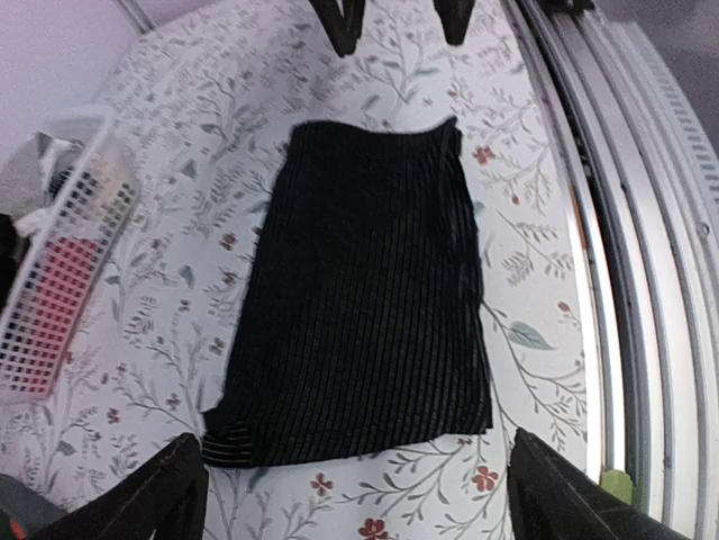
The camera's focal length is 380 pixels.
**State the distance between the gripper fingertips and the white lattice basket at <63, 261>. Answer in meters.**
0.350 m

**How far ahead of the fingertips, in the direction they point, is the cloth at <357, 359>, in meters?**
0.131 m

